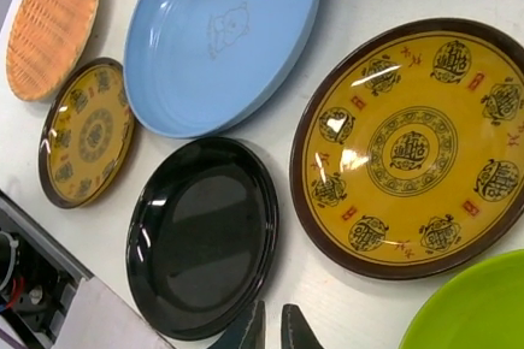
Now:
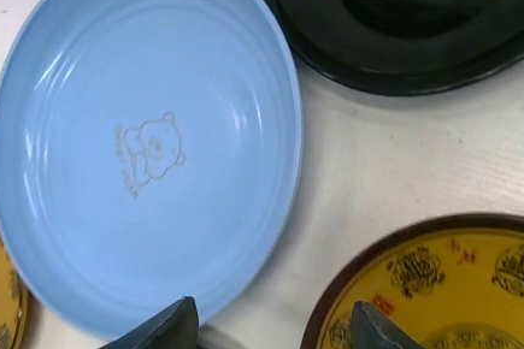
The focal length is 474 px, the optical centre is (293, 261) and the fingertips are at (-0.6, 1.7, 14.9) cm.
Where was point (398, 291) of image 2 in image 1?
[369, 92]
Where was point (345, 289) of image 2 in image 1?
[332, 88]
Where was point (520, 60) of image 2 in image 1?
out of view
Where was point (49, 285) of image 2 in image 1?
[151, 119]
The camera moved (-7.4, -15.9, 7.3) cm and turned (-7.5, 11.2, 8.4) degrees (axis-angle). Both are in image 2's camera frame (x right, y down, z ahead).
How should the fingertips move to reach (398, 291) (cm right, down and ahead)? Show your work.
Match in image 1: (369, 92)
Lens distortion: small
With the camera's turn undone = (369, 92) rotated by (7.5, -11.2, -8.4) degrees = (246, 17)
Parallax in y = 17 - 291 = -274 px
Pixels from centre = 17 - 261 = -244 px
Depth = (focal length * move down - pixels from centre * move ahead) / parallax = (474 * (-15.9) - (-244) * 7.3) / (-274) = (-7536.6 - (-1781.2)) / (-274) = -5755.4 / (-274) = 21.0 cm
Right of the camera = (x - centre x) * depth / focal length = (398 - 293) * 21.0 / 474 = 4.7 cm
Down from the camera = (y - centre y) * depth / focal length = (291 - 261) * 21.0 / 474 = 1.3 cm
Offset = (right, down, depth) - fingertips = (4.7, 1.3, 21.0) - (-0.6, 1.7, 14.9) = (5.3, -0.4, 6.1) cm
Is that point where the fingertips would close? no
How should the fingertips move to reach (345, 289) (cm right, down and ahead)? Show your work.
Match in image 1: (332, 88)
Lens distortion: small
With the camera's turn undone = (332, 88) rotated by (7.5, -11.2, -8.4) degrees = (206, 15)
Parallax in y = 15 - 289 = -274 px
Pixels from centre = 15 - 261 = -246 px
Depth = (focal length * move down - pixels from centre * move ahead) / parallax = (474 * (-15.9) - (-246) * 7.3) / (-274) = (-7536.6 - (-1795.8)) / (-274) = -5740.8 / (-274) = 21.0 cm
Right of the camera = (x - centre x) * depth / focal length = (345 - 293) * 21.0 / 474 = 2.3 cm
Down from the camera = (y - centre y) * depth / focal length = (289 - 261) * 21.0 / 474 = 1.2 cm
Offset = (right, down, depth) - fingertips = (2.3, 1.2, 21.0) - (-0.6, 1.7, 14.9) = (2.9, -0.5, 6.1) cm
Is that point where the fingertips would close? no
